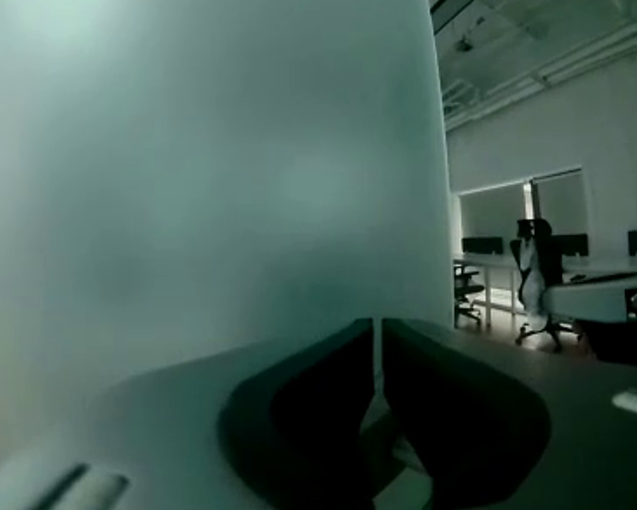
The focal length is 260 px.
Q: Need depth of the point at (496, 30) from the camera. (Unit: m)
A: 1.919 m
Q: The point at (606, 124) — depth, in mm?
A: 1335 mm
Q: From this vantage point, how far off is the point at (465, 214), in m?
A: 3.425 m
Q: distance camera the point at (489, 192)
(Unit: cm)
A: 296.2 cm
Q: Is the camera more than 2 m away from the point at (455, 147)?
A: yep
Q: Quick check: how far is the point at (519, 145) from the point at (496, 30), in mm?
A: 1525 mm
